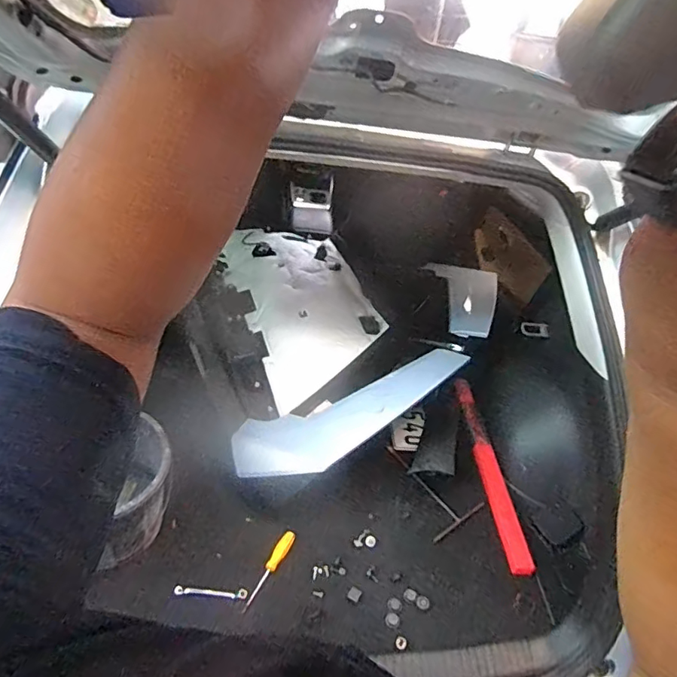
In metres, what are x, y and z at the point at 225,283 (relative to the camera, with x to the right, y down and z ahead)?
(-0.351, -0.171, 1.593)

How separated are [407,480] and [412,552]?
0.175 meters

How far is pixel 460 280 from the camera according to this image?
5.215 feet

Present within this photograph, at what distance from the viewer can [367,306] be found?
154.6 centimetres

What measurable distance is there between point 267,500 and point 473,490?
0.487 meters

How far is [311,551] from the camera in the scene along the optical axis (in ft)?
3.448

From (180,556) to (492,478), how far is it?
0.723 m

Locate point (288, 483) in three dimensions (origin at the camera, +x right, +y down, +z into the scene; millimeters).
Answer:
(-107, 312, 1107)

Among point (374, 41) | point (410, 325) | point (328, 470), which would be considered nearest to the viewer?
point (374, 41)

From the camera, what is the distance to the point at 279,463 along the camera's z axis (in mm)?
1128

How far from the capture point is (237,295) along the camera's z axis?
5.147ft

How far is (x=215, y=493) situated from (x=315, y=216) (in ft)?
4.766

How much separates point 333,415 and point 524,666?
1.985ft

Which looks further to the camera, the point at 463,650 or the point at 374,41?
the point at 463,650

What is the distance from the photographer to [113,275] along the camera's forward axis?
28.1 cm

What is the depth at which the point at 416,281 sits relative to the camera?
1638mm

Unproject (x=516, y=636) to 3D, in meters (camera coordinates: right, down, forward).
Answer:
(0.338, 0.564, 0.974)

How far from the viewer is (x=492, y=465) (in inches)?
49.35

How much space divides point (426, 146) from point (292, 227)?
115.9 centimetres

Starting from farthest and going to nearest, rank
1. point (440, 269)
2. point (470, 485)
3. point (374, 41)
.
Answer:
1. point (440, 269)
2. point (470, 485)
3. point (374, 41)

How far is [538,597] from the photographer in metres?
1.030

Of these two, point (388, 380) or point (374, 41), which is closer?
point (374, 41)

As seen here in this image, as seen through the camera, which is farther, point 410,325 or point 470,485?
point 410,325
